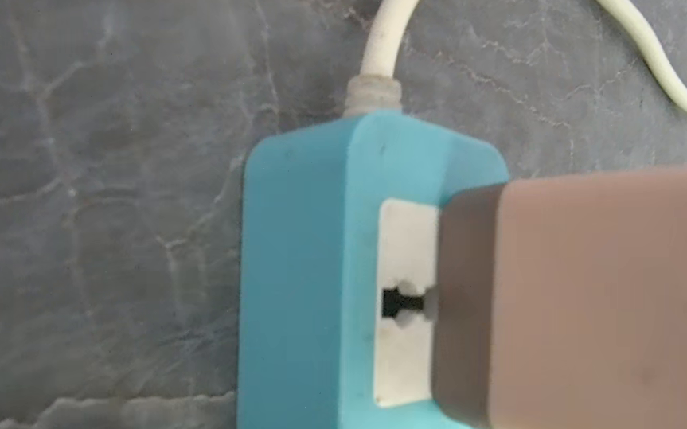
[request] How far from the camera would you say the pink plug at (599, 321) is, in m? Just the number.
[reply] 0.077
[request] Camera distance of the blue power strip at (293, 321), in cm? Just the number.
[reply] 9.3
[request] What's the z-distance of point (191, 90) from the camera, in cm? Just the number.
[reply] 10.4
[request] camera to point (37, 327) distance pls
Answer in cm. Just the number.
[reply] 8.2
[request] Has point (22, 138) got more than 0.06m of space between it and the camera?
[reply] Yep
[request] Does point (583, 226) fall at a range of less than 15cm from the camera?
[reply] Yep
